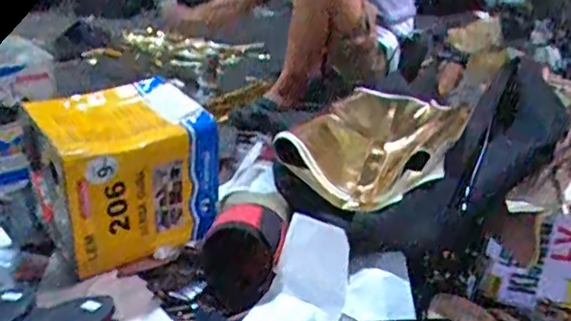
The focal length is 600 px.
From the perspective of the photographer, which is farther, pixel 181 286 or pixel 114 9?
pixel 114 9

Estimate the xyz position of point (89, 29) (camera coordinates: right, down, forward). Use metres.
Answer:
(-0.771, -0.517, 2.348)

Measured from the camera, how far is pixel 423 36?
6.826ft

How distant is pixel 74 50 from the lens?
91.39 inches

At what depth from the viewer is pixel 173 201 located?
99.8 centimetres

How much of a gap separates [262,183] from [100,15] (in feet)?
5.146

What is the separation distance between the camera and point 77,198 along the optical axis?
913 mm

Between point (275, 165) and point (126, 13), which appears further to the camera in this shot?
point (126, 13)

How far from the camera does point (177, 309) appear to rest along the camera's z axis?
89.7 centimetres

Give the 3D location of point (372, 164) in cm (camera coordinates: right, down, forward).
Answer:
(16.4, 0.9, 112.9)

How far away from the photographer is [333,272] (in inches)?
32.99

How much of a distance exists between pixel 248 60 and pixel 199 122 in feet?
4.607

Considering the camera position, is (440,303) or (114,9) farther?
(114,9)

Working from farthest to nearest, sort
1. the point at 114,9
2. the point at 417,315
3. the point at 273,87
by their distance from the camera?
the point at 114,9, the point at 273,87, the point at 417,315

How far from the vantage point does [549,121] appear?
0.936 metres

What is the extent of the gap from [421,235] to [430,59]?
1509 millimetres

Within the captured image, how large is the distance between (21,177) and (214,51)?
51.62 inches

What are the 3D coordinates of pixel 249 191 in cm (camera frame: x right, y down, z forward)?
(-6.4, 5.3, 104.4)

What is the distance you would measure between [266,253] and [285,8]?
1306mm

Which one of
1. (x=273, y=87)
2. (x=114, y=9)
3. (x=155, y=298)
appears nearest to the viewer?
(x=155, y=298)

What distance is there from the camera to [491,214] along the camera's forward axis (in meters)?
0.833

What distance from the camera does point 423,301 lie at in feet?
2.781

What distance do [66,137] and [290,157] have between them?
0.361 metres
